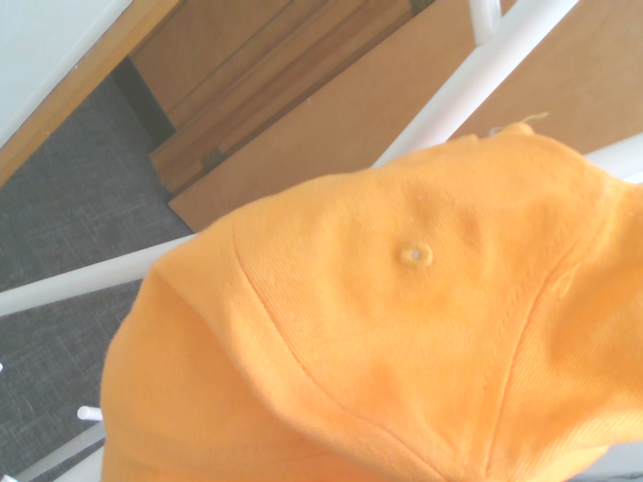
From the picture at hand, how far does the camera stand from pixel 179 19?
64.58 inches

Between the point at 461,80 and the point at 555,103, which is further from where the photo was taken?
the point at 555,103

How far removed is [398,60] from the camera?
138.6 cm

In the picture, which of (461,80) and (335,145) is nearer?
(461,80)

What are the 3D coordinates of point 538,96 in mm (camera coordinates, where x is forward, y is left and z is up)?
(1419, -497, 320)

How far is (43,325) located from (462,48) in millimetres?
1112

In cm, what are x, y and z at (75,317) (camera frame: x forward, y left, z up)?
(145.7, 58.6, -19.6)

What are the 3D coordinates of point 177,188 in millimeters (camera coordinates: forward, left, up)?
(1771, 422, 137)

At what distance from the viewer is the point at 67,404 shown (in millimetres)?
1363

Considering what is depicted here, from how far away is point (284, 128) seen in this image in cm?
155.8

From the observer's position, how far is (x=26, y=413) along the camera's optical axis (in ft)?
4.20

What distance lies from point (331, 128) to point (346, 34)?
0.726ft

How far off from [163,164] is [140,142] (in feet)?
0.32

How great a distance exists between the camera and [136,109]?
1.80 meters

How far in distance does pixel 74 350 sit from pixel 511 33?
1389 millimetres

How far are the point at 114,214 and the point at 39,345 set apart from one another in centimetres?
40.3

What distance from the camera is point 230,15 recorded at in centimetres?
156.7

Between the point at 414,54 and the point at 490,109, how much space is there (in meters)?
0.25

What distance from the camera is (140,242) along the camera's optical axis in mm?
1649

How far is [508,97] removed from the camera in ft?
4.74

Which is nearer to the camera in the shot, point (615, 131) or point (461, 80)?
point (461, 80)
